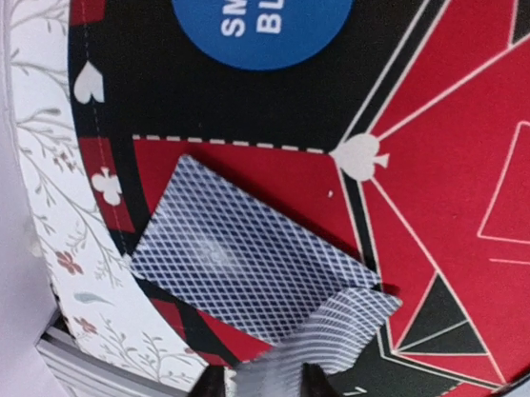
Are my fingertips within 40mm of the blue button at (251,29)? Reply YES or NO.
NO.
